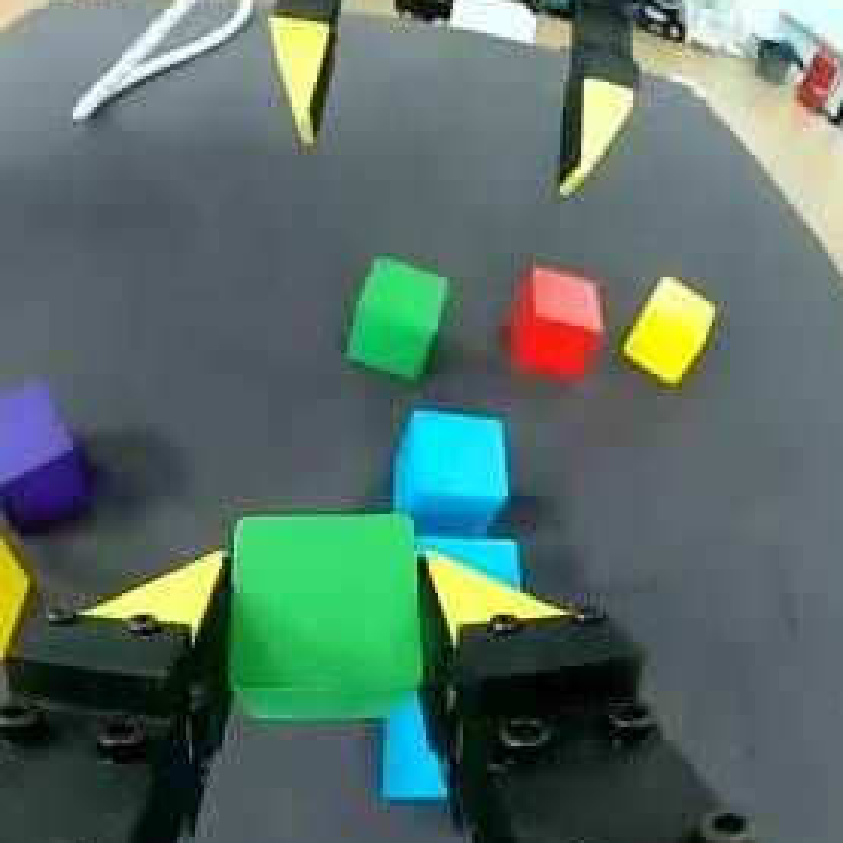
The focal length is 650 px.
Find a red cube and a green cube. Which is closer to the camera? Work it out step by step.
Red cube: pixel (555, 321), depth: about 24.2 cm
Green cube: pixel (324, 637), depth: about 8.4 cm
Depths: 8.4 < 24.2
Answer: green cube
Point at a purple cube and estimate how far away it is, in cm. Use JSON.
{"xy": [28, 458], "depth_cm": 16.8}
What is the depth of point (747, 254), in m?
0.356
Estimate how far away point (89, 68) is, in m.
0.418
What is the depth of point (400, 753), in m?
0.143
